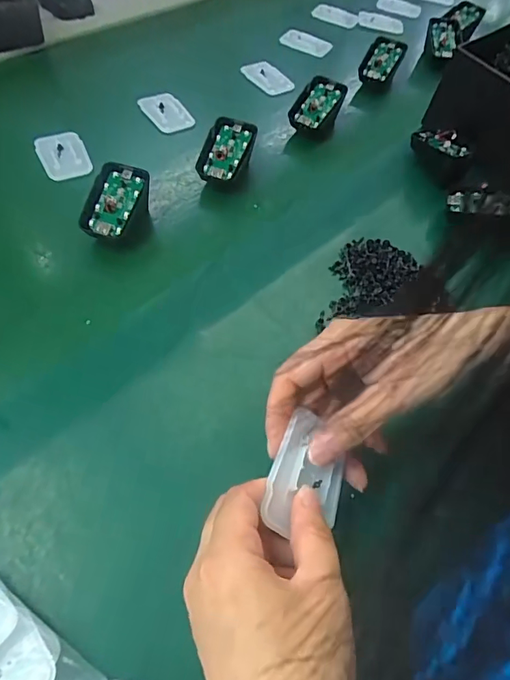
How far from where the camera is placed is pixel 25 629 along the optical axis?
8.81 inches

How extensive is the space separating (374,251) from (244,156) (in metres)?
0.156

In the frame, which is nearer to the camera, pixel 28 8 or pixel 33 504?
pixel 33 504

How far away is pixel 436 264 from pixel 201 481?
1.008 ft

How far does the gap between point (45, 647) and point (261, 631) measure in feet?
0.435

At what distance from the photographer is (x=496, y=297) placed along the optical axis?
17.48 inches

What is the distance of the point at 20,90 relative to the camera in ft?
1.825

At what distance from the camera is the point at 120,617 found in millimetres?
248

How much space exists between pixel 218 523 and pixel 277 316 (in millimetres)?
194

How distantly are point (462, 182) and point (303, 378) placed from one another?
1.128 ft

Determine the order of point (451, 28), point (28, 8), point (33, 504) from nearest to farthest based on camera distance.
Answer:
point (33, 504), point (28, 8), point (451, 28)

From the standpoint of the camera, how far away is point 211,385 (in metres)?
0.332

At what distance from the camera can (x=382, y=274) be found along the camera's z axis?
38.6 cm

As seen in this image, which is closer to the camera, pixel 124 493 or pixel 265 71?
pixel 124 493

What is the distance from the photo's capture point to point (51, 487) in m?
0.275

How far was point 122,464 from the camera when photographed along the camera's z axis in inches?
11.51

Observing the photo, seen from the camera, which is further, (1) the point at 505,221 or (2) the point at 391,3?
(2) the point at 391,3

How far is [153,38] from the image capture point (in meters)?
0.588

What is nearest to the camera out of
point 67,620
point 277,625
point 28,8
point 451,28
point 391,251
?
point 277,625

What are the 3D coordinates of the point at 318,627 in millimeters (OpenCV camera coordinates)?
(23, 106, 164)

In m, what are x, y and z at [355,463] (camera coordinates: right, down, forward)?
(0.058, 0.071, 0.256)

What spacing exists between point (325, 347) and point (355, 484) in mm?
82

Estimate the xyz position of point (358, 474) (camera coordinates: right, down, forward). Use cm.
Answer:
(5.9, 7.7, 25.5)
